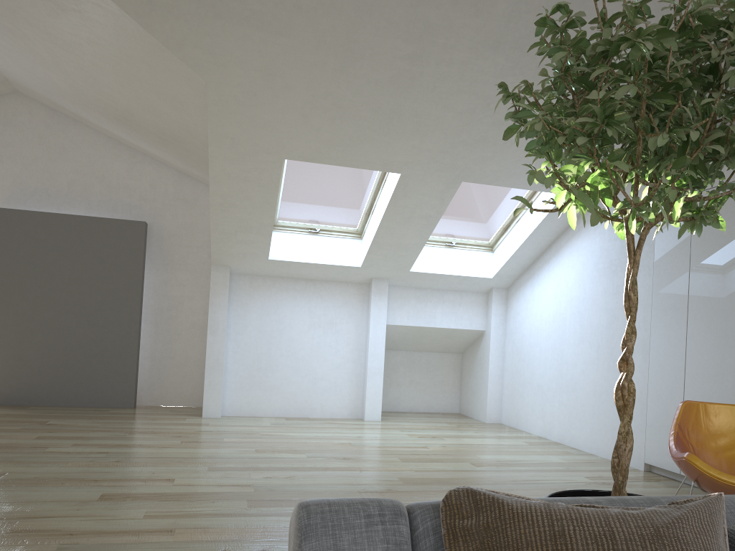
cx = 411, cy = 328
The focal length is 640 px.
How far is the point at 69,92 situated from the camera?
6.56 m

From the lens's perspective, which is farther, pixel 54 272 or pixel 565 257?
pixel 54 272

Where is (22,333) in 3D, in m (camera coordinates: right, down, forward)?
(-4.45, 0.06, 7.28)

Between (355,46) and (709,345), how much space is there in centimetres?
331

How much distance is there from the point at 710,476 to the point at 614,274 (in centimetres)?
299

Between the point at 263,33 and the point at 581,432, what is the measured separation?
4496mm

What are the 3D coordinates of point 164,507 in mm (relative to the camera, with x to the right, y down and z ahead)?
(-1350, 981, 3484)

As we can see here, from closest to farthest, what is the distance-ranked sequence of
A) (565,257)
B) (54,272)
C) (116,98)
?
(116,98) → (565,257) → (54,272)

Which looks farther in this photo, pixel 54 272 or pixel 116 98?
pixel 54 272

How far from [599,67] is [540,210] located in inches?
16.4

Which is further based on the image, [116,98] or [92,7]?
[116,98]

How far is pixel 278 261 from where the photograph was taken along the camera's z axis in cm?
717

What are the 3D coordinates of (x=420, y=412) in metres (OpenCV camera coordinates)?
(0.13, 1.17, 8.79)

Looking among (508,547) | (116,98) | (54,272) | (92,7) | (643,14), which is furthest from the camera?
(54,272)

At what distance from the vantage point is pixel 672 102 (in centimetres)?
148

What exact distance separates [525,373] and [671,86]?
6128 millimetres

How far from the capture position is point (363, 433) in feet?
21.6

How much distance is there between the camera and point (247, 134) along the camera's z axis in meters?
5.15

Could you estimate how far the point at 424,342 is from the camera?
28.0 feet

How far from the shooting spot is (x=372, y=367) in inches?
301

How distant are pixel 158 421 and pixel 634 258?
598cm

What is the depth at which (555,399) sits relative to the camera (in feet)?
22.4

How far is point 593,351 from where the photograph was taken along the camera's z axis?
6.17 m
